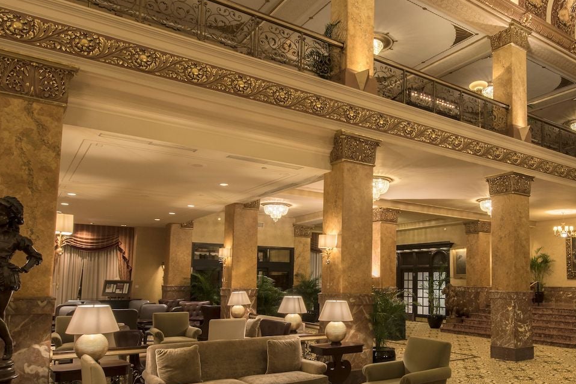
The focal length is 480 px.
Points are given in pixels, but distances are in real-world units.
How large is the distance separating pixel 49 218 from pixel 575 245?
1526 cm

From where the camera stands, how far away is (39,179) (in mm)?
5487

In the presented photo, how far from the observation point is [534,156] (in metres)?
9.50

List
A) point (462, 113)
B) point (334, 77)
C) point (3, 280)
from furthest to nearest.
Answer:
1. point (462, 113)
2. point (334, 77)
3. point (3, 280)

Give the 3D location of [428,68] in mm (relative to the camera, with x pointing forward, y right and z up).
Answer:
(12473, 3757, 3197)

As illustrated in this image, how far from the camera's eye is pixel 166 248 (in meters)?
18.2

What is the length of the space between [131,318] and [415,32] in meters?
9.90

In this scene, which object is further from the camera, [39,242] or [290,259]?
[290,259]

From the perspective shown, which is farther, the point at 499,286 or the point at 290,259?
the point at 290,259

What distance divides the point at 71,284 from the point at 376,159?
13.6m

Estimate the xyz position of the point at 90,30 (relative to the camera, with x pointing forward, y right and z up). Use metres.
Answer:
(5.98, -2.02, 1.69)

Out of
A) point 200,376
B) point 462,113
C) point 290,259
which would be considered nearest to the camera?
point 200,376

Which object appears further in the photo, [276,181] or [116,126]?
[276,181]

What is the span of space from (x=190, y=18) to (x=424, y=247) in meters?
13.2

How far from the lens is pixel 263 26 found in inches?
378

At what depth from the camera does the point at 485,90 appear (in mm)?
12897

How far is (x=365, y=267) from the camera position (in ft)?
23.9

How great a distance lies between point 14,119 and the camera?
5.53 metres

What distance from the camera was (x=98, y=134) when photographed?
23.5ft

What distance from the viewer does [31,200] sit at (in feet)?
17.8

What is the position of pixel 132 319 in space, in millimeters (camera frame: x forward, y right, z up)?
(13089, -3794, -3344)

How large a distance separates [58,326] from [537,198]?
440 inches

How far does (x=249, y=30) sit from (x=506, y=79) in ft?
17.5
